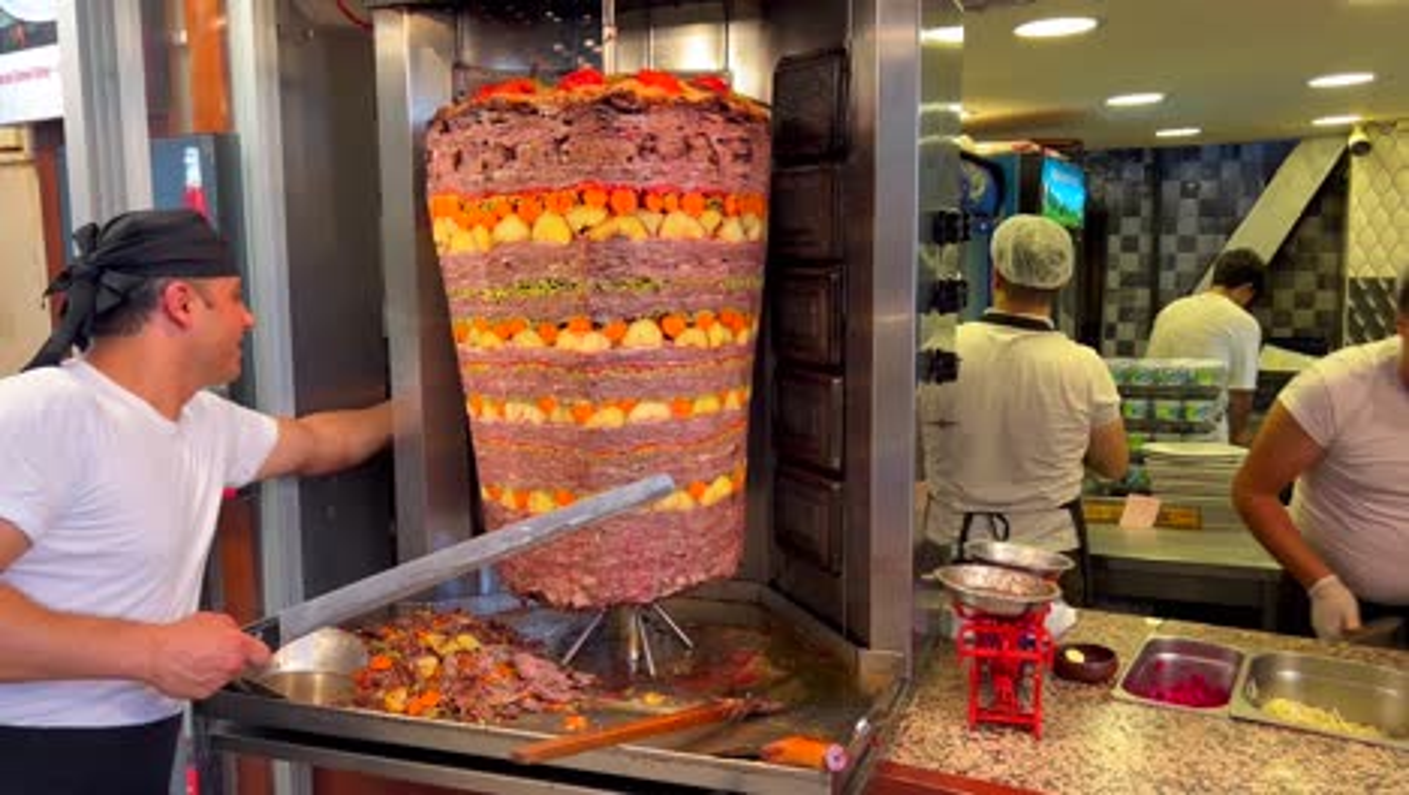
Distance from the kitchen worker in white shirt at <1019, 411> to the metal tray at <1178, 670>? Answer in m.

1.40 meters.

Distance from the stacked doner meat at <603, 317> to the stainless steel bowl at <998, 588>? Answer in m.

0.82 meters.

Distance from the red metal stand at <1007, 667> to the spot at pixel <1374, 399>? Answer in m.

1.51 meters.

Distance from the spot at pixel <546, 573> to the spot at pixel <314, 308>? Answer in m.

0.85 meters.

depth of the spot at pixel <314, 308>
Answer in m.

3.24 meters.

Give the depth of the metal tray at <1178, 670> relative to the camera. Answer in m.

2.98 meters.

